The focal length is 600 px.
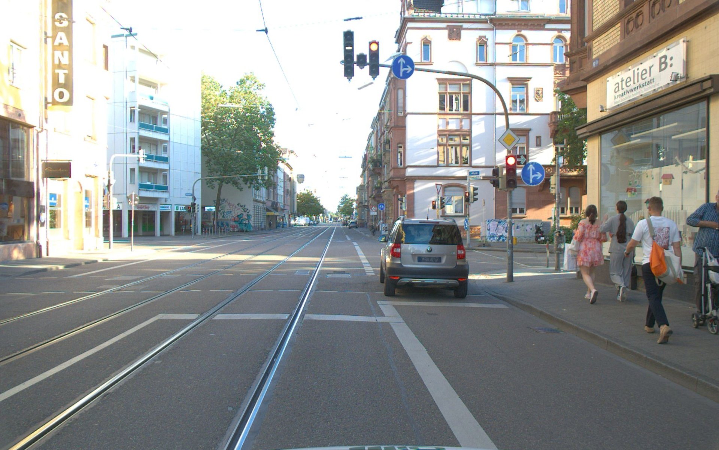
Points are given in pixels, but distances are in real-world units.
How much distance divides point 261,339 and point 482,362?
9.75 ft

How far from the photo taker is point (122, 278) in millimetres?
17412

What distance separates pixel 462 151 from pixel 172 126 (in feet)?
101

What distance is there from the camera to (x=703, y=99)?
32.1 ft

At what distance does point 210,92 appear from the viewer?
238 ft

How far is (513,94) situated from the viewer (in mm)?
54438

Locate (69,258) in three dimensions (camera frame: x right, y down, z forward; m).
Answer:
(-12.48, 1.49, 25.54)

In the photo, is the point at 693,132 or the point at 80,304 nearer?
the point at 693,132

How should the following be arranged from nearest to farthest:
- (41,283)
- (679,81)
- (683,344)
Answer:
(683,344), (679,81), (41,283)

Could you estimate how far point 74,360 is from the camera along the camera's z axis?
22.9ft

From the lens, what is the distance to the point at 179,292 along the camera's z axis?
14.2m

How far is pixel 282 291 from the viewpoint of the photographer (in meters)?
13.6

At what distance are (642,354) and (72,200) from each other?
25.9 m

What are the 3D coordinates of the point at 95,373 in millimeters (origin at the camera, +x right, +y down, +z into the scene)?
(-2845, 1527, 6368)

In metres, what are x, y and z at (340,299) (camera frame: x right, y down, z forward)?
(-0.51, 1.52, 12.46)

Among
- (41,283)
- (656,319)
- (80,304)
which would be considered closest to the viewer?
(656,319)

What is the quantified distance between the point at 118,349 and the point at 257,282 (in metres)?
8.21

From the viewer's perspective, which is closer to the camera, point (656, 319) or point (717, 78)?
point (656, 319)

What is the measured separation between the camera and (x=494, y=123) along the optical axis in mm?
48676

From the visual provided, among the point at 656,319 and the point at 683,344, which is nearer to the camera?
the point at 683,344

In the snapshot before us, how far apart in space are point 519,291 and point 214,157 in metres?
62.6

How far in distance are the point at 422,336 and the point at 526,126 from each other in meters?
42.9

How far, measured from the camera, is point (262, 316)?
10003mm
